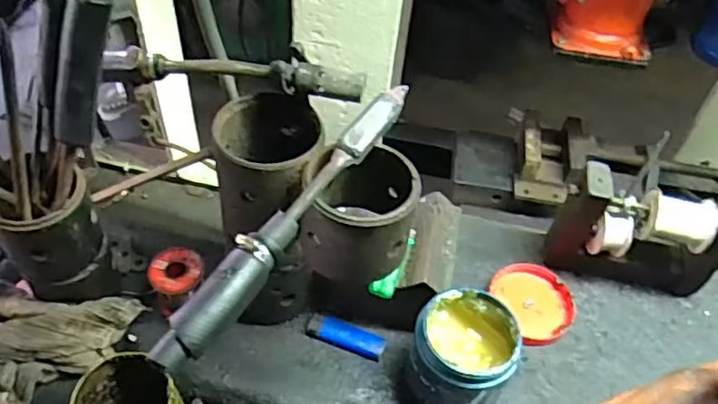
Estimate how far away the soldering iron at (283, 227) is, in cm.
43.5
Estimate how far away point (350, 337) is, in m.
0.623
